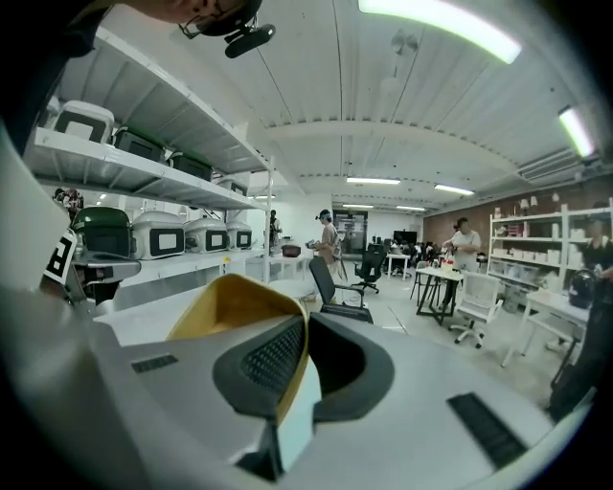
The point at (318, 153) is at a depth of 2.65 m.
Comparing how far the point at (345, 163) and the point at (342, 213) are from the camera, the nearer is the point at (345, 163).
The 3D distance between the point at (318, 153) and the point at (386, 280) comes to 3.71 m.
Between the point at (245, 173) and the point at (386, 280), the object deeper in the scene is the point at (386, 280).
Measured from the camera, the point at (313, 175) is 3.78 m away.
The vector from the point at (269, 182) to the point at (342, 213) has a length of 4.03 m.
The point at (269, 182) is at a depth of 1.37 m.
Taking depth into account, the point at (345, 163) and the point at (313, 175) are 1.08 m apart.
